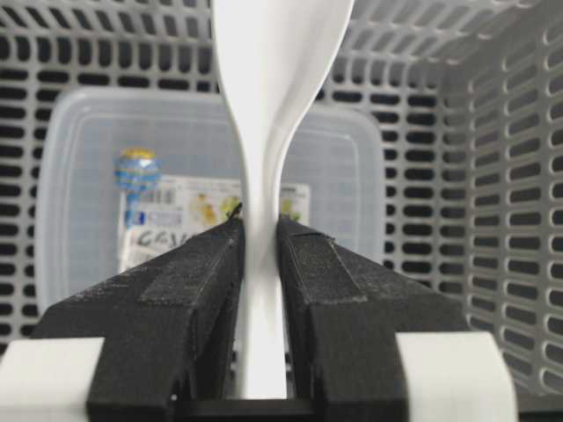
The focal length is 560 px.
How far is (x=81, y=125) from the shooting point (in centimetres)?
33.7

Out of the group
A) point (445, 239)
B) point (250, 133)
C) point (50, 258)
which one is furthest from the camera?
point (445, 239)

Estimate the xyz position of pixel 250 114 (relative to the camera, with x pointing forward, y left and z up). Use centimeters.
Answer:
(16.7, 0.6, 2.8)

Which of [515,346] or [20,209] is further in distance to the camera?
[20,209]

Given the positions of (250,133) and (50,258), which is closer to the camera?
(250,133)

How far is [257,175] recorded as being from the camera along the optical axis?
164 mm

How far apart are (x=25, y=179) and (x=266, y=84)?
0.299 meters

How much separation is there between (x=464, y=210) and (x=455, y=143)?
53 millimetres

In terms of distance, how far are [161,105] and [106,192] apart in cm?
6.2

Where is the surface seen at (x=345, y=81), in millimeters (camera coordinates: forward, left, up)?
(436, -58, 98)

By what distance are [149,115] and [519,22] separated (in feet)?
0.799

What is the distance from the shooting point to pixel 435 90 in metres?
0.444

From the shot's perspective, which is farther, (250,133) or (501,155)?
(501,155)

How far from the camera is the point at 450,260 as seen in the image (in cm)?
43.0

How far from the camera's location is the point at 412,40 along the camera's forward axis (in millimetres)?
405

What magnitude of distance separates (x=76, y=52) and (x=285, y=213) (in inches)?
8.19

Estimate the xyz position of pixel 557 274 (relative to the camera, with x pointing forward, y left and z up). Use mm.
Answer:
(338, -173, -41)

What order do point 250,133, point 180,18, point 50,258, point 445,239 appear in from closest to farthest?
point 250,133 → point 50,258 → point 180,18 → point 445,239

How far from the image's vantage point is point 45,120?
421 mm

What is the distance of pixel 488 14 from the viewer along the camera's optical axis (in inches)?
14.21

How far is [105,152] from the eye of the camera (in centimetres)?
33.7

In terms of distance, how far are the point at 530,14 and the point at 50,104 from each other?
337mm

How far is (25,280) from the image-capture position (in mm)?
404
